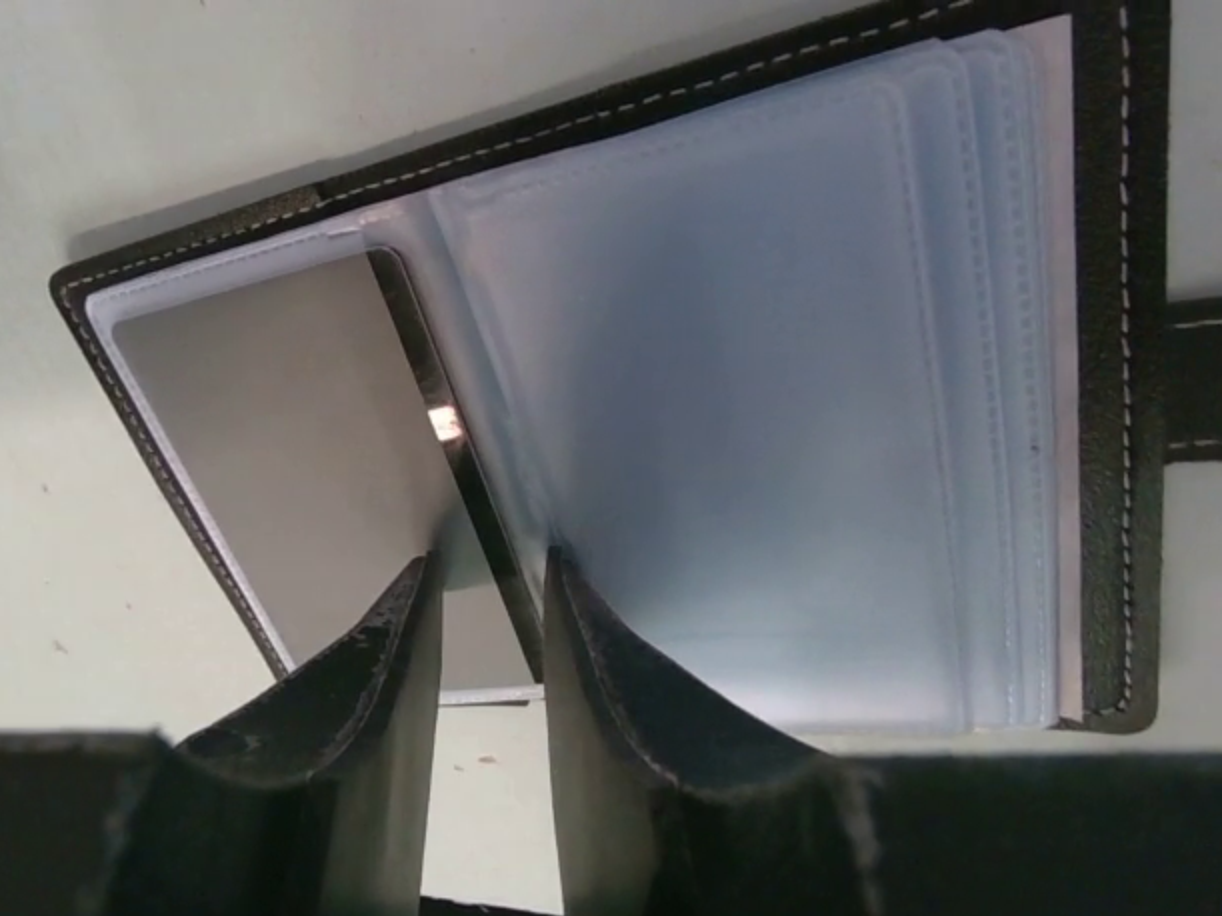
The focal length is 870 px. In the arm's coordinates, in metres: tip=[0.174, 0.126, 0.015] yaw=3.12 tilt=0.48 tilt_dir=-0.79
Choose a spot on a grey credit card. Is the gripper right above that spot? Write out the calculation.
Grey credit card: pixel (267, 443)
Where the gripper would land: (491, 575)
Error right in the picture ≈ -0.040 m
Error up in the picture ≈ 0.020 m
Picture right, in the arm's axes = (cos(yaw), sin(yaw)) = (cos(3.12), sin(3.12)) = (-1.000, 0.022)
Picture up, in the arm's axes = (-sin(yaw), cos(yaw)) = (-0.022, -1.000)
Move = error right × picture right + error up × picture up = -0.040 × (-1.000, 0.022) + 0.020 × (-0.022, -1.000) = (0.040, -0.021) m
Goal = tip + move = (0.174, 0.126) + (0.040, -0.021) = (0.214, 0.105) m
Length of the move = √(0.040² + (-0.021)²) = 0.045 m
Lined up (within 0.02 m)? 0.045 ≥ 0.02, so no
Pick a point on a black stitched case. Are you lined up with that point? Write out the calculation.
Black stitched case: pixel (1115, 201)
Where the gripper would land: (491, 575)
Error right in the picture ≈ 0.073 m
Error up in the picture ≈ 0.071 m
Picture right, in the arm's axes = (cos(yaw), sin(yaw)) = (cos(3.12), sin(3.12)) = (-1.000, 0.022)
Picture up, in the arm's axes = (-sin(yaw), cos(yaw)) = (-0.022, -1.000)
Move = error right × picture right + error up × picture up = 0.073 × (-1.000, 0.022) + 0.071 × (-0.022, -1.000) = (-0.075, -0.069) m
Goal = tip + move = (0.174, 0.126) + (-0.075, -0.069) = (0.099, 0.057) m
Length of the move = √((-0.075)² + (-0.069)²) = 0.102 m
Lined up (within 0.02 m)? 0.102 ≥ 0.02, so no
